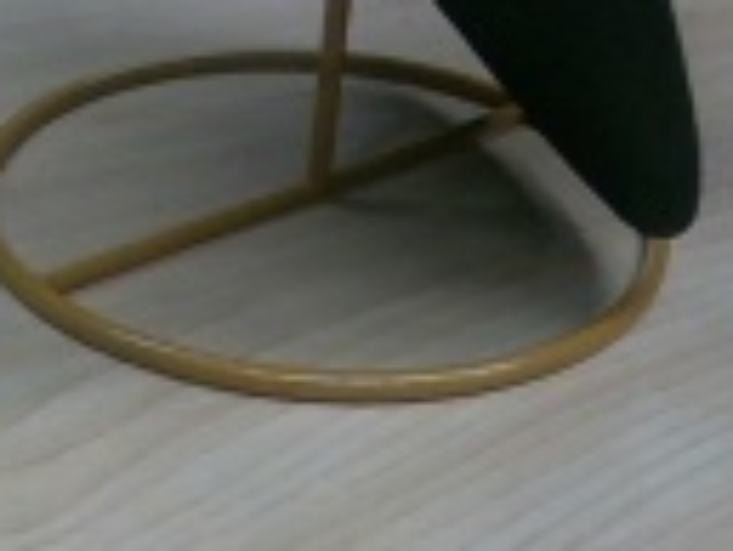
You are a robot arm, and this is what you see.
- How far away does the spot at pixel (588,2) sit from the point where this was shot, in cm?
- 22 cm from the camera.
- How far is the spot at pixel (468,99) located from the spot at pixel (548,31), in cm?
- roughly 11 cm
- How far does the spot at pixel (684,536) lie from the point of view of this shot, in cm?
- Roughly 21 cm.
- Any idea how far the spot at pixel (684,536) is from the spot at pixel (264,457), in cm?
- Around 7 cm, point to point.
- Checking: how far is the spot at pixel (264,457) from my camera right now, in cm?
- That's 21 cm.
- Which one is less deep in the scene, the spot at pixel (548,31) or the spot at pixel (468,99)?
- The spot at pixel (548,31) sits closer.
